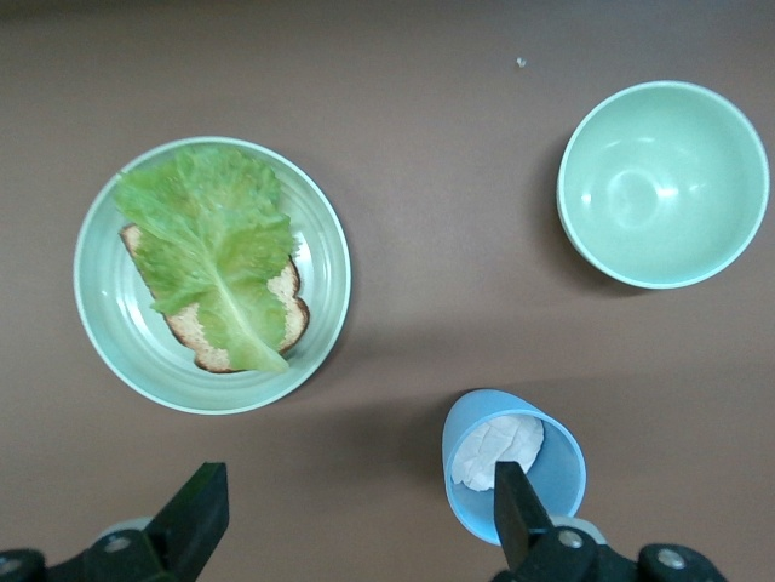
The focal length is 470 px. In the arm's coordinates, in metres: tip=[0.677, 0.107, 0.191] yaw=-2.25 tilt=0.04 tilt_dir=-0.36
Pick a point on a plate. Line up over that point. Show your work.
Plate: pixel (133, 340)
Where the gripper would land: (381, 364)
Error right in the image ~ -0.184 m
Error up in the image ~ 0.024 m
Image right, in the arm's axes = (cos(yaw), sin(yaw)) = (cos(-2.25), sin(-2.25)) = (-0.628, -0.778)
Image up, in the arm's axes = (-sin(yaw), cos(yaw)) = (0.778, -0.628)
Move = error right * image right + error up * image up = -0.184 * (-0.628, -0.778) + 0.024 * (0.778, -0.628) = (0.134, 0.128) m
Goal = tip + move = (0.677, 0.107) + (0.134, 0.128) = (0.811, 0.235) m
Length of the move = sqrt(0.134**2 + 0.128**2) = 0.185 m
Lined up before moving (within 0.02 m)? 0.185 >= 0.02, so no
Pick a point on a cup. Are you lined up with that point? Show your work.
Cup: pixel (558, 472)
Where the gripper would land: (381, 364)
Error right in the image ~ 0.111 m
Error up in the image ~ -0.055 m
Image right, in the arm's axes = (cos(yaw), sin(yaw)) = (cos(-2.25), sin(-2.25)) = (-0.628, -0.778)
Image up, in the arm's axes = (-sin(yaw), cos(yaw)) = (0.778, -0.628)
Move = error right * image right + error up * image up = 0.111 * (-0.628, -0.778) + (-0.055) * (0.778, -0.628) = (-0.112, -0.052) m
Goal = tip + move = (0.677, 0.107) + (-0.112, -0.052) = (0.565, 0.055) m
Length of the move = sqrt((-0.112)**2 + (-0.052)**2) = 0.123 m
Lined up (within 0.02 m)? 0.123 >= 0.02, so no
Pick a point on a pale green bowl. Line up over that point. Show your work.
Pale green bowl: pixel (662, 184)
Where the gripper would land: (381, 364)
Error right in the image ~ 0.210 m
Error up in the image ~ 0.132 m
Image right, in the arm's axes = (cos(yaw), sin(yaw)) = (cos(-2.25), sin(-2.25)) = (-0.628, -0.778)
Image up, in the arm's axes = (-sin(yaw), cos(yaw)) = (0.778, -0.628)
Move = error right * image right + error up * image up = 0.210 * (-0.628, -0.778) + 0.132 * (0.778, -0.628) = (-0.029, -0.246) m
Goal = tip + move = (0.677, 0.107) + (-0.029, -0.246) = (0.648, -0.139) m
Length of the move = sqrt((-0.029)**2 + (-0.246)**2) = 0.248 m
Lined up before moving (within 0.02 m)? 0.248 >= 0.02, so no
